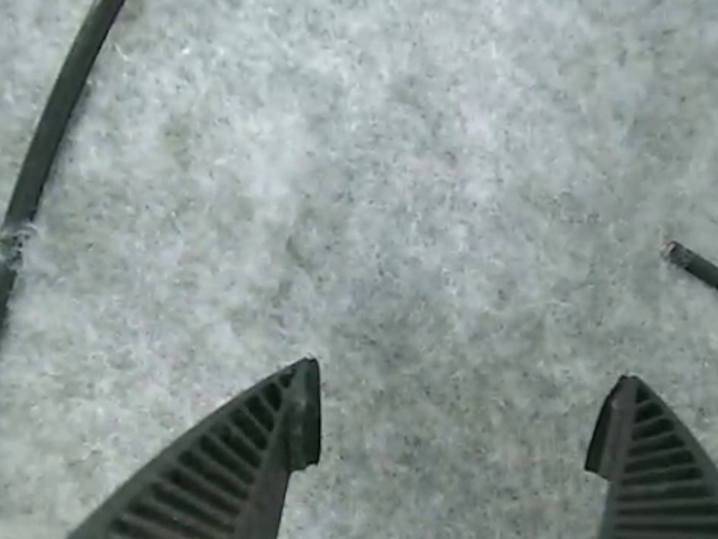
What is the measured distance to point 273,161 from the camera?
0.511 feet

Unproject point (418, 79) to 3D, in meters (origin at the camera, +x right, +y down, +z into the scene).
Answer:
(0.014, -0.045, 0.162)

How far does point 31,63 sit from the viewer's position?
0.15 metres

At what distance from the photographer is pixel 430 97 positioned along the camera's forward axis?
0.529 ft

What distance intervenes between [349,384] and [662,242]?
81 millimetres

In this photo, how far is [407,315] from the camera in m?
0.15

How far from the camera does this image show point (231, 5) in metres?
0.16

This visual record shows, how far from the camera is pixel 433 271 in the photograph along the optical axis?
0.16 metres

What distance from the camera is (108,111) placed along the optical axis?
0.15m

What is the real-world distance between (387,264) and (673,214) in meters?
0.07

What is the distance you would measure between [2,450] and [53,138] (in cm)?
6.7

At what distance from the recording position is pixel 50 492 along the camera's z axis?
0.14 metres

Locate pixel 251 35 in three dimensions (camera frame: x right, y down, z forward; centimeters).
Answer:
(-2.5, -5.4, 15.8)

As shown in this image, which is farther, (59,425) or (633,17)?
(633,17)

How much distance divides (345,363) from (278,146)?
5.1 cm

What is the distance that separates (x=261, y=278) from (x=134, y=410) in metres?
0.04

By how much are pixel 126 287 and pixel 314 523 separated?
6.5cm

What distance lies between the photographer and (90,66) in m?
0.15

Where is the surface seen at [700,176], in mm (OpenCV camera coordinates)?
(82, -22, 166)
